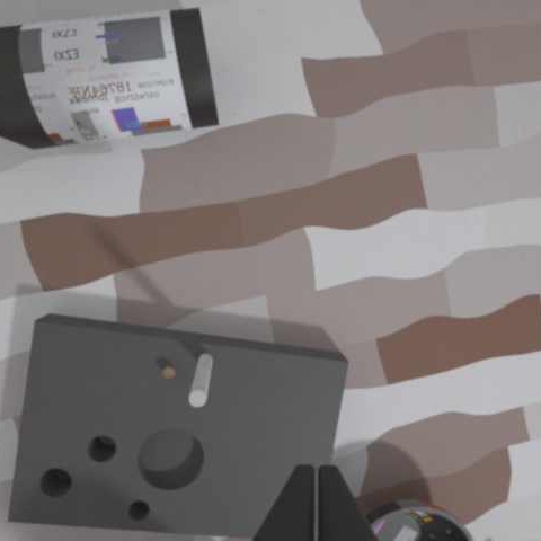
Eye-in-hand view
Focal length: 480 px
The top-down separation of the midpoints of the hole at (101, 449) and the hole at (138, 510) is 44 millimeters.
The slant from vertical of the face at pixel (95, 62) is 89 degrees.
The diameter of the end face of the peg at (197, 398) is 8 millimeters.
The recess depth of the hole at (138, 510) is 16 millimeters.
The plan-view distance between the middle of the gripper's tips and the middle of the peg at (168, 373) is 64 millimeters.
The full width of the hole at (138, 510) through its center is 12 millimeters.
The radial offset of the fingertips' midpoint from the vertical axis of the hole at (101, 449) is 113 millimeters.
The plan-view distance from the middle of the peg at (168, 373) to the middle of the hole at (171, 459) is 54 millimeters.
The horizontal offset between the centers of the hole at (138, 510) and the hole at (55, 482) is 50 millimeters.
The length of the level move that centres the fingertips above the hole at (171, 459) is 84 millimeters.
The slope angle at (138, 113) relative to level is 52 degrees.
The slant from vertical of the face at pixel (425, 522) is 48 degrees.
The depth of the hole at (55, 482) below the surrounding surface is 19 millimeters.
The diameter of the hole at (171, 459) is 39 millimeters.
